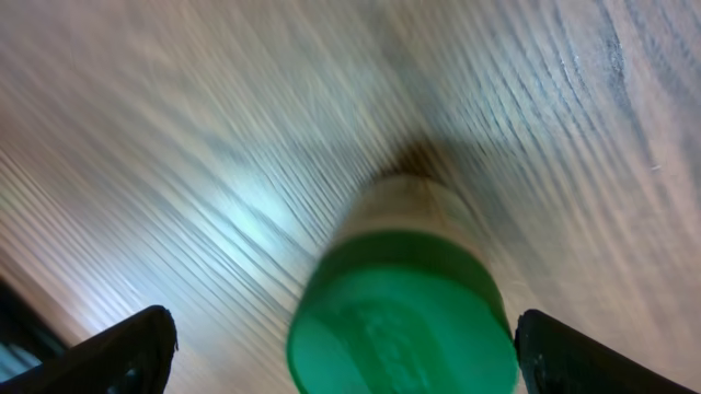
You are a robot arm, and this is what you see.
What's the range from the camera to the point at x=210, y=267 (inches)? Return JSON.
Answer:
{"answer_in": 8.2}
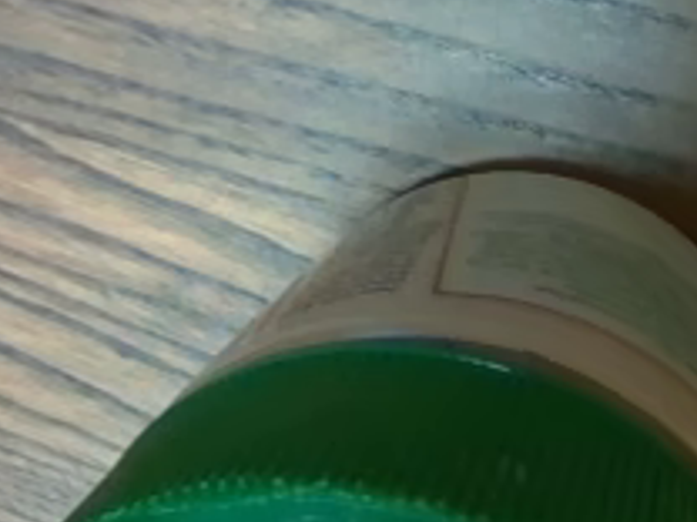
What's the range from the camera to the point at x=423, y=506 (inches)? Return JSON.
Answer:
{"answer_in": 2.7}
